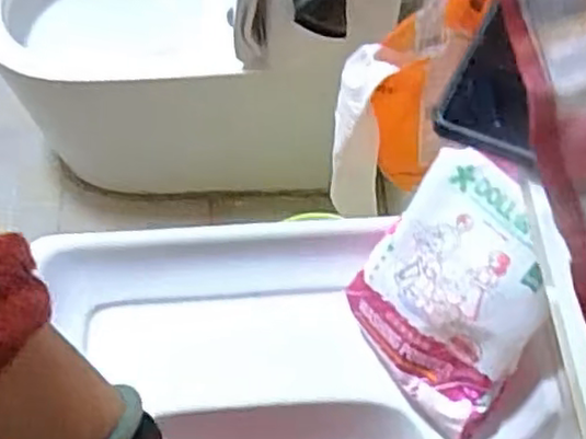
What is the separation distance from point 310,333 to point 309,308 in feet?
0.08

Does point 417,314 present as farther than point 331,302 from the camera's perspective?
No

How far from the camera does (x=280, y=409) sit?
66.8 cm

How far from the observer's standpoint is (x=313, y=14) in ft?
3.43

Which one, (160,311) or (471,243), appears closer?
(471,243)

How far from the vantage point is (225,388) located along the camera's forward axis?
2.204 ft

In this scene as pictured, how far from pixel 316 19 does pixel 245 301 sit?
1.688 feet

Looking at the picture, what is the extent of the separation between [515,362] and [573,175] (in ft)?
1.32

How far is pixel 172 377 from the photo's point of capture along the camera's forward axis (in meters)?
0.67

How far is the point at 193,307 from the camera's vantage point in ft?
2.28

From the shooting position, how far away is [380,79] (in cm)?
80.0

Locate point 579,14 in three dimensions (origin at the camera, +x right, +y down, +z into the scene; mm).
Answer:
(80, -57, 202)

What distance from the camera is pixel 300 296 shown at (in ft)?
2.31

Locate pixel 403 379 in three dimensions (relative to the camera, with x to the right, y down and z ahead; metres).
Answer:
(0.096, 0.139, 0.637)

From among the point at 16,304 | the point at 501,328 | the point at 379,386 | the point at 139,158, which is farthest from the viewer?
the point at 139,158

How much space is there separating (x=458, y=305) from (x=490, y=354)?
0.152 feet

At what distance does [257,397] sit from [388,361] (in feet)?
0.40

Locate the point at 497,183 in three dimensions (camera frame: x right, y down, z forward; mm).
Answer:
(161, -28, 575)

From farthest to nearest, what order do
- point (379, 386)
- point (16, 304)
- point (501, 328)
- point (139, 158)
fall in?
point (139, 158)
point (379, 386)
point (501, 328)
point (16, 304)

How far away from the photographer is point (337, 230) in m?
0.69

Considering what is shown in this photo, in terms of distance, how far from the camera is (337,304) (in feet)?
2.30

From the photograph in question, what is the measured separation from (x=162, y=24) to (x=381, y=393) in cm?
92.5

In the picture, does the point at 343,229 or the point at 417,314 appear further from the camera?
the point at 343,229
